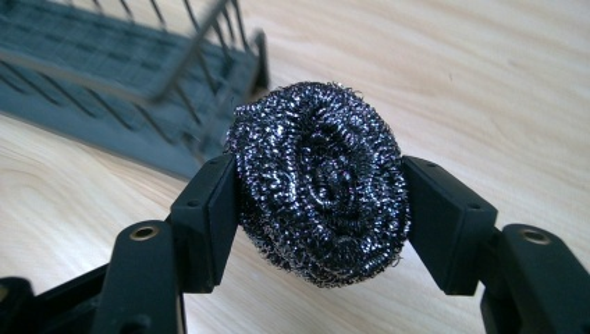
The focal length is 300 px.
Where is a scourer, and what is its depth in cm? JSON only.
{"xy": [324, 210], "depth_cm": 8.3}
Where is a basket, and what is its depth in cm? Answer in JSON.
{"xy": [130, 74], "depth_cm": 20.6}
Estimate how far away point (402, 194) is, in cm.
8.8
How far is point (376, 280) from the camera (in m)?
0.181
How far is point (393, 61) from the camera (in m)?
0.250
